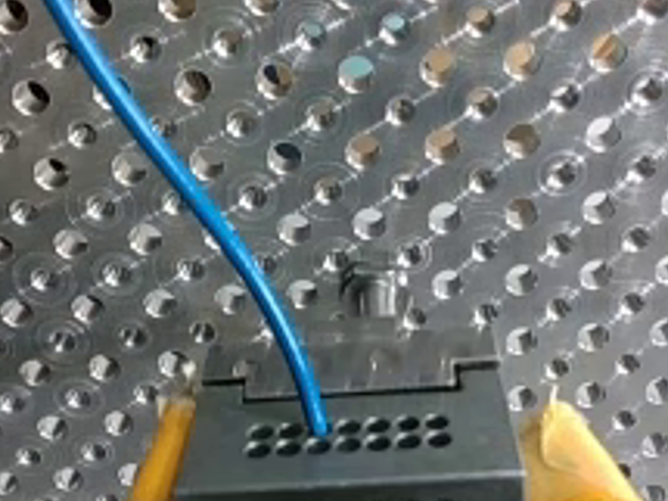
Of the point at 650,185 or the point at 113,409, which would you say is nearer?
the point at 650,185

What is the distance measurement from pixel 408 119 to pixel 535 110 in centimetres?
3.2

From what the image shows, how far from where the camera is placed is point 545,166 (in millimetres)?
239

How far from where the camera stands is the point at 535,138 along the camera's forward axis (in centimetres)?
23.6

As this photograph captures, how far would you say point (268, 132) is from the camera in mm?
237

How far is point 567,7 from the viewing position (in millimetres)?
224

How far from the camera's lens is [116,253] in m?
0.255

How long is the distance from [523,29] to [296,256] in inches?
3.24

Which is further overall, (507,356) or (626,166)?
(507,356)

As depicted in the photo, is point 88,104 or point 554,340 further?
point 554,340

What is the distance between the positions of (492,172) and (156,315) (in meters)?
0.101

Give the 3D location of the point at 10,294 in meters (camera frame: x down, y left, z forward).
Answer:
(0.012, 0.089, 0.262)

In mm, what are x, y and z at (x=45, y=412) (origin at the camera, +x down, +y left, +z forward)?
(48, 86, 280)

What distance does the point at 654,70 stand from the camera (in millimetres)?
227

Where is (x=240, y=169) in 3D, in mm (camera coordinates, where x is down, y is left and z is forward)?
(-21, 24, 242)

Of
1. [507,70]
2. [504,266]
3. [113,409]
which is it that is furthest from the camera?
[113,409]

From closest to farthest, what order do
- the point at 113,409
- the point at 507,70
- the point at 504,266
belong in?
the point at 507,70 < the point at 504,266 < the point at 113,409

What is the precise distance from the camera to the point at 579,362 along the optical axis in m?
0.266

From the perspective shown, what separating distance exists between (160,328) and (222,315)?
1.8cm

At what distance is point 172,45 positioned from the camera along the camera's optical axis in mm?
228

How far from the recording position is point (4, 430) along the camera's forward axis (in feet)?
0.931

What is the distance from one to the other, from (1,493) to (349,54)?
0.583 feet

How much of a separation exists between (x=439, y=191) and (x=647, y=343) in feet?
0.252
